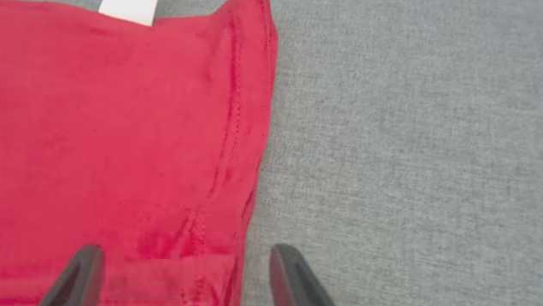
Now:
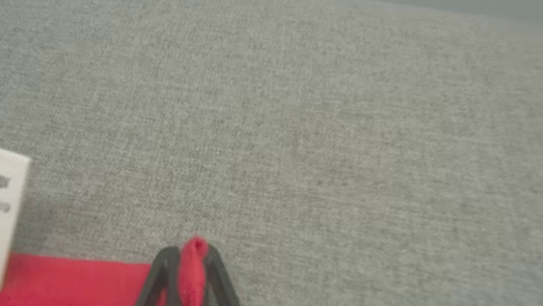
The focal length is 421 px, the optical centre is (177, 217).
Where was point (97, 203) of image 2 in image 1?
moved
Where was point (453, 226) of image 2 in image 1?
[507, 185]
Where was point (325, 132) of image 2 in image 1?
[407, 108]
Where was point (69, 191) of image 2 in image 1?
moved
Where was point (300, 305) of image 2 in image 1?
[383, 241]
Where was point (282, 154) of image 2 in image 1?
[371, 128]
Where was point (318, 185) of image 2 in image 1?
[400, 153]
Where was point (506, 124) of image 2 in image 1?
out of view
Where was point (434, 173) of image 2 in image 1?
[497, 142]
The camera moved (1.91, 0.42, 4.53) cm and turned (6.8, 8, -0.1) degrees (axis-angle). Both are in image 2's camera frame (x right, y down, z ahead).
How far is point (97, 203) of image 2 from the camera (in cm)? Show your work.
Match in image 1: it moved, so can't triangulate
Depth by eye ≈ 11.0 cm
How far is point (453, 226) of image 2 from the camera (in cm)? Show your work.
Match in image 1: (507, 185)
Lens distortion: too large to triangulate
Depth by eye ≈ 10.8 cm
